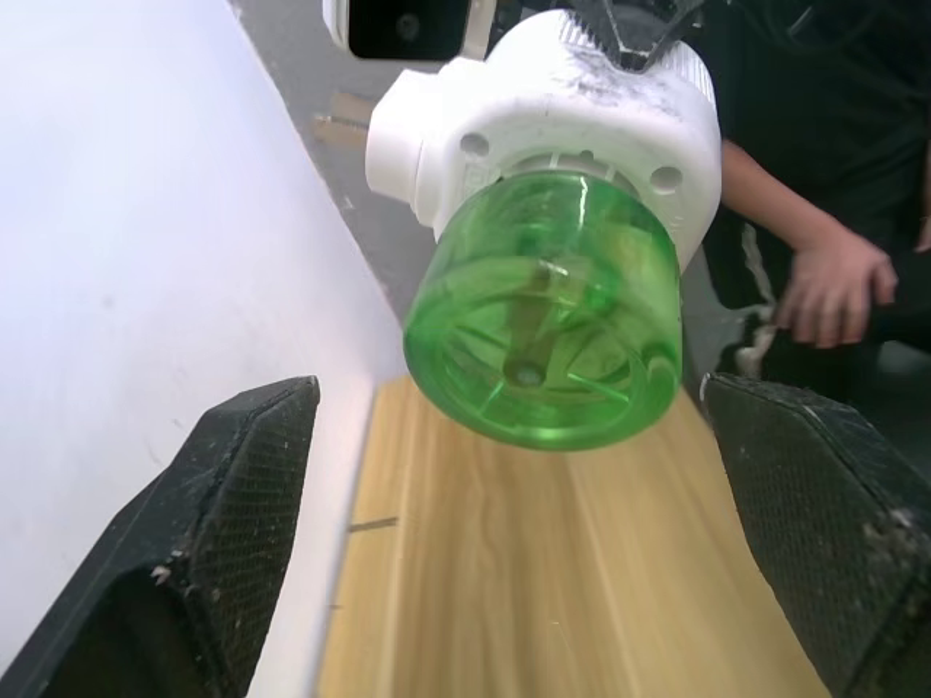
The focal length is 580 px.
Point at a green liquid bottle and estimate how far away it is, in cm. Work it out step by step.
Pixel: (554, 378)
Edges: (543, 172), (543, 448)
Size in pixels = 448 - 172 = 276 px
Real size: about 5.4 cm
Depth = focal length * real size / size in pixels = 580 * 5.4 / 276 = 11.3 cm
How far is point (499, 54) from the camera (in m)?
0.12
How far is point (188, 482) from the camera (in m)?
0.07
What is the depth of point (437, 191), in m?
0.12
